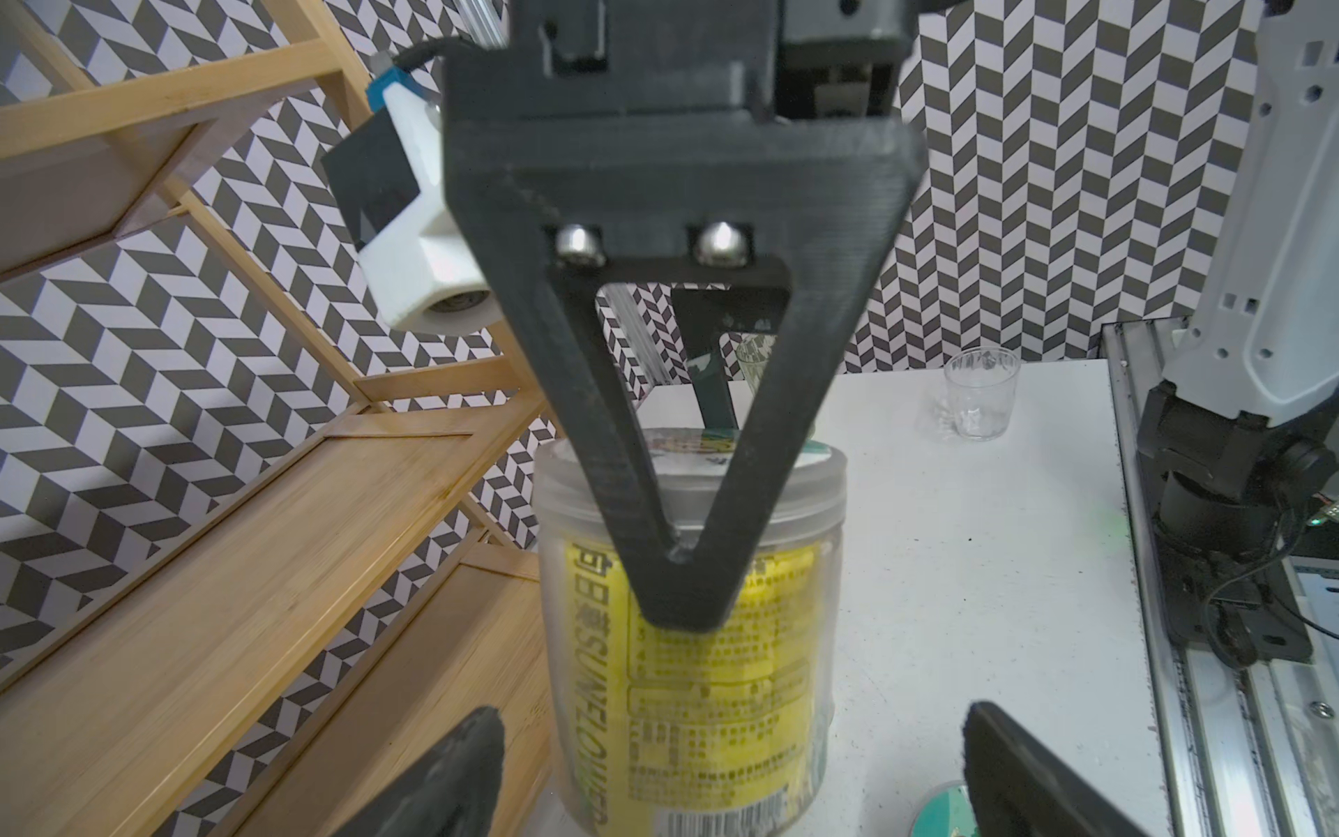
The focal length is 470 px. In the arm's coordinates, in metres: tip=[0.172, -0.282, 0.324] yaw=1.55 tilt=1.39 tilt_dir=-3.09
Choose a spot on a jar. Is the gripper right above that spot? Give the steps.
Jar: pixel (723, 675)
Going straight down, the gripper lands at: (708, 712)
Error right in the picture ≈ 0.005 m
Error up in the picture ≈ 0.004 m
Picture right, in the arm's axes = (cos(yaw), sin(yaw)) = (cos(1.55), sin(1.55)) = (0.021, 1.000)
Picture up, in the arm's axes = (-sin(yaw), cos(yaw)) = (-1.000, 0.021)
Move = error right × picture right + error up × picture up = 0.005 × (0.021, 1.000) + 0.004 × (-1.000, 0.021) = (-0.004, 0.005) m
New position = tip + move = (0.172, -0.282) + (-0.004, 0.005) = (0.168, -0.277) m
Length of the move = √((-0.004)² + 0.005²) = 0.006 m
Lined up (within 0.02 m)? 0.006 < 0.02, so yes
